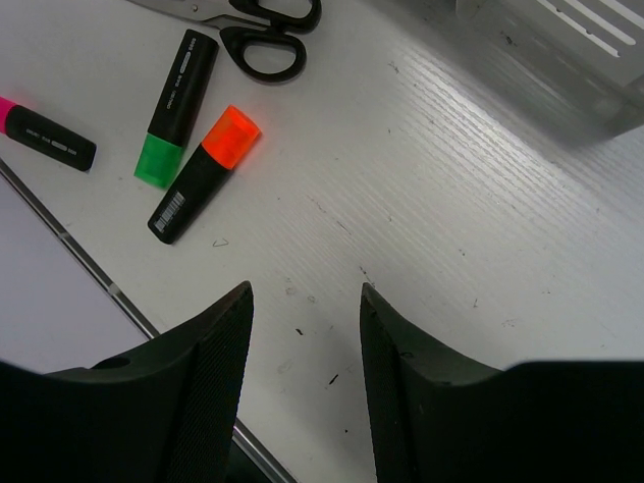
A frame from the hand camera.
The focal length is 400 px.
Prompt: I'd like the distance from the camera to the scissors seen at (266, 39).
a. 249 millimetres
b. 510 millimetres
Response: a.

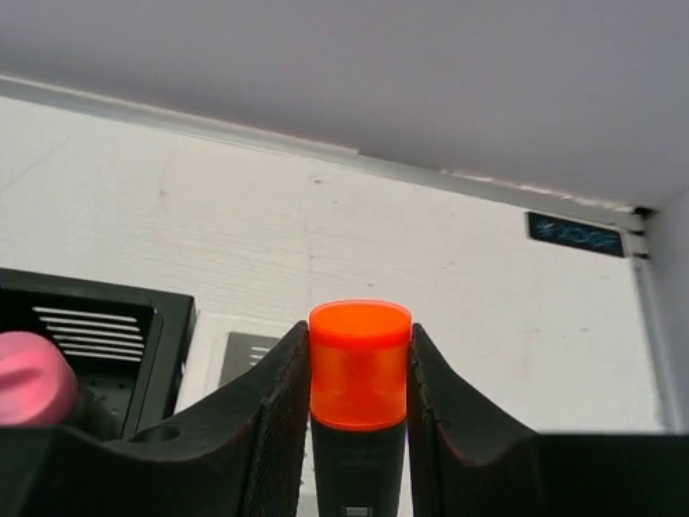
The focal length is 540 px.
Prompt: I'd like the distance from the camera to the orange highlighter seen at (358, 449).
a. 138 millimetres
b. 303 millimetres
c. 205 millimetres
Response: a.

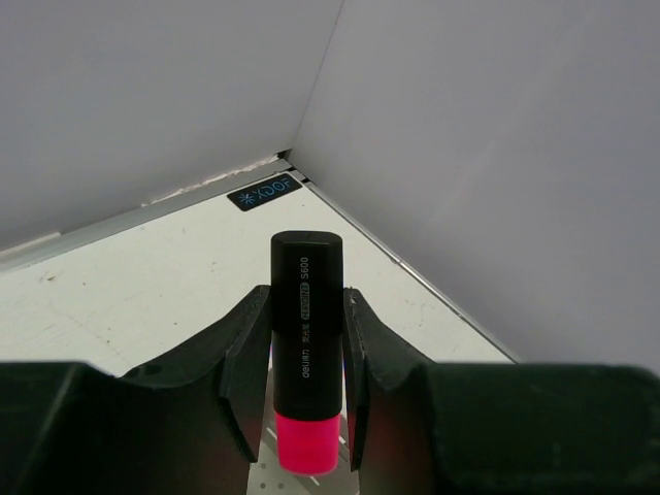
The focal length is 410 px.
Prompt: I'd like the distance from the camera to the pink cap seen at (308, 444).
a. 94 millimetres
b. 147 millimetres
Response: b.

